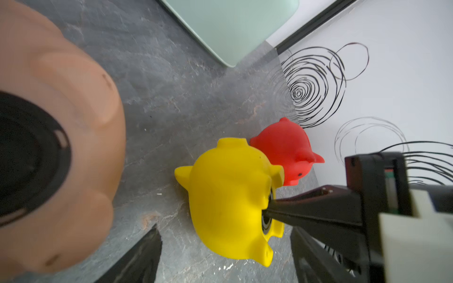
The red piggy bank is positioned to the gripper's right.
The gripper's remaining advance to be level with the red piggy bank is 19.6cm.
